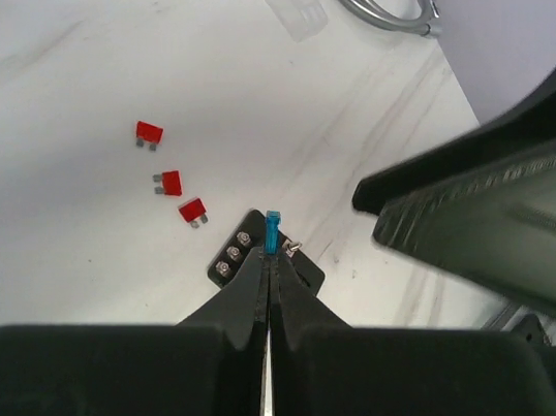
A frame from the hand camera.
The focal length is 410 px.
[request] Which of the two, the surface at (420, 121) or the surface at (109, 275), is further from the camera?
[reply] the surface at (420, 121)
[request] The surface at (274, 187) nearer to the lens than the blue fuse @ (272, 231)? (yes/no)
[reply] no
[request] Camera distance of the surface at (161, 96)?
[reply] 0.314 m
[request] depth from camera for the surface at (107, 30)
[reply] 0.305 m
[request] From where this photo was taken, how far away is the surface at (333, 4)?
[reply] 0.504 m
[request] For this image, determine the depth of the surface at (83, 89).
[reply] 0.279 m
